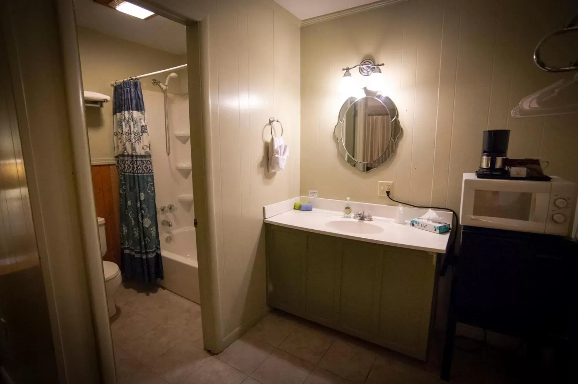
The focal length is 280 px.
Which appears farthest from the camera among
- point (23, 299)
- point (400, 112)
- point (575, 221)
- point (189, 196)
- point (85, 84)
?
point (189, 196)

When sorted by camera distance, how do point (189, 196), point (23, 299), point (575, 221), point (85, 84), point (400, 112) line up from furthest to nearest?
1. point (189, 196)
2. point (85, 84)
3. point (400, 112)
4. point (575, 221)
5. point (23, 299)

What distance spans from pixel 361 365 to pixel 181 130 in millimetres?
2778

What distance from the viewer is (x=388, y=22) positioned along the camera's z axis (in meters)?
2.03

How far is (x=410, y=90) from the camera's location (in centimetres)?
202

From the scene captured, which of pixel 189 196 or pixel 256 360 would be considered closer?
pixel 256 360

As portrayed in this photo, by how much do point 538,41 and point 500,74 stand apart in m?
0.23

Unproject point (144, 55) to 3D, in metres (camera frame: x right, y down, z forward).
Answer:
(-1.50, -1.42, 2.94)

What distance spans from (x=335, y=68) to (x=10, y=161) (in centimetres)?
207

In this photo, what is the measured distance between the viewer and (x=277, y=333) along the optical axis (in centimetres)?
207

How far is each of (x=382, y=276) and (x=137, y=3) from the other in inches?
76.8

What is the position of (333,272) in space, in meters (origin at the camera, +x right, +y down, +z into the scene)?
(0.31, 0.56, 1.96)

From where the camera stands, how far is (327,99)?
234cm

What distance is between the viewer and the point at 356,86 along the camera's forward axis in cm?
220

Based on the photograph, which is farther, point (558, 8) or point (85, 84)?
point (85, 84)

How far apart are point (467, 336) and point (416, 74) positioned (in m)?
1.90

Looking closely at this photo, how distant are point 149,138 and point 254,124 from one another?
150 cm

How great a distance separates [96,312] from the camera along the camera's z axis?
1221 millimetres

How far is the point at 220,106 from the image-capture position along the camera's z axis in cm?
173

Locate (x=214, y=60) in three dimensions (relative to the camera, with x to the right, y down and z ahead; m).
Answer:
(-0.44, -0.78, 1.67)

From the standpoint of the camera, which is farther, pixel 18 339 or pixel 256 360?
pixel 256 360

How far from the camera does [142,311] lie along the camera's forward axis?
2340 mm

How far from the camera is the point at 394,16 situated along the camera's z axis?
201cm
